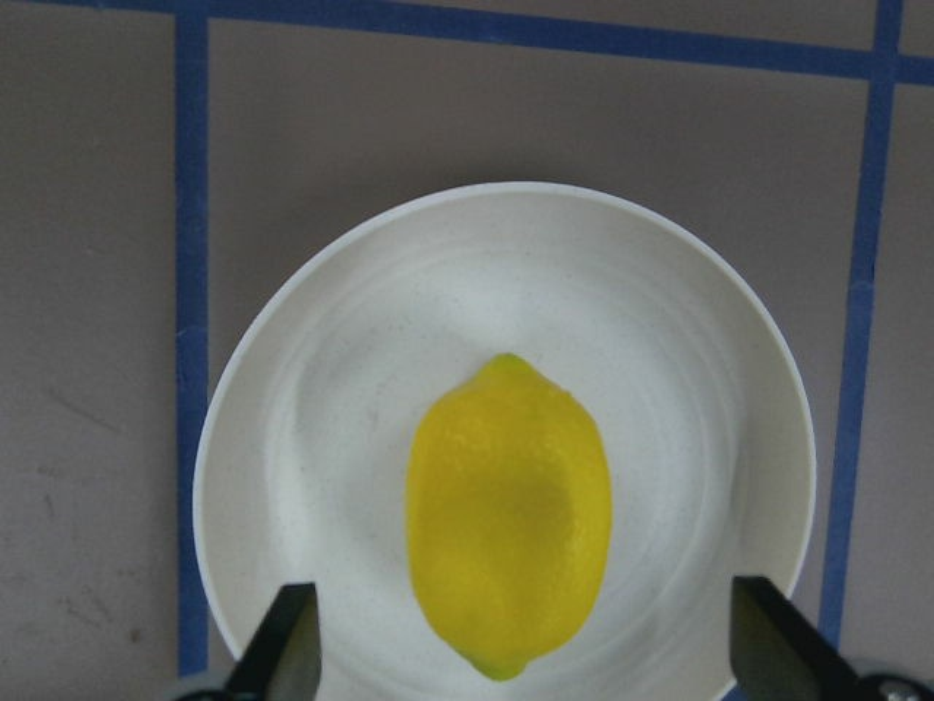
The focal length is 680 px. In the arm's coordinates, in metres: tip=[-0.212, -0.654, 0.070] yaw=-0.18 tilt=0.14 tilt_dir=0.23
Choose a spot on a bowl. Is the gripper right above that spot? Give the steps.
Bowl: pixel (572, 278)
Spot straight below the gripper: (506, 567)
Gap right in the image ≈ 0.034 m
Gap up in the image ≈ 0.077 m
Image right, in the arm's axes = (cos(yaw), sin(yaw)) = (cos(-0.18), sin(-0.18)) = (0.984, -0.179)
Image up, in the arm's axes = (-sin(yaw), cos(yaw)) = (0.179, 0.984)
Move = gap right × image right + gap up × image up = 0.034 × (0.984, -0.179) + 0.077 × (0.179, 0.984) = (0.047, 0.070) m
Target = tip + move = (-0.212, -0.654) + (0.047, 0.070) = (-0.165, -0.584) m
Length of the move = √(0.047² + 0.070²) = 0.084 m
Lined up (within 0.02 m)? 0.084 ≥ 0.02, so no
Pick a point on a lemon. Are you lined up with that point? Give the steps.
Lemon: pixel (507, 482)
Spot straight below the gripper: (506, 567)
Gap right in the image ≈ 0.001 m
Gap up in the image ≈ 0.022 m
Image right, in the arm's axes = (cos(yaw), sin(yaw)) = (cos(-0.18), sin(-0.18)) = (0.984, -0.179)
Image up, in the arm's axes = (-sin(yaw), cos(yaw)) = (0.179, 0.984)
Move = gap right × image right + gap up × image up = 0.001 × (0.984, -0.179) + 0.022 × (0.179, 0.984) = (0.005, 0.021) m
Target = tip + move = (-0.212, -0.654) + (0.005, 0.021) = (-0.207, -0.633) m
Length of the move = √(0.005² + 0.021²) = 0.022 m
Lined up (within 0.02 m)? 0.022 ≥ 0.02, so no
